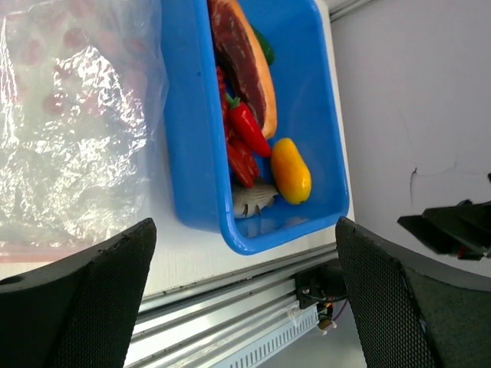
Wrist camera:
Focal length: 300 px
Laterally, the plastic bag at (84, 78) lies away from the gripper tips by 0.173 metres left.
The range from the camera to the plastic bag at (84, 78) is 0.324 metres.
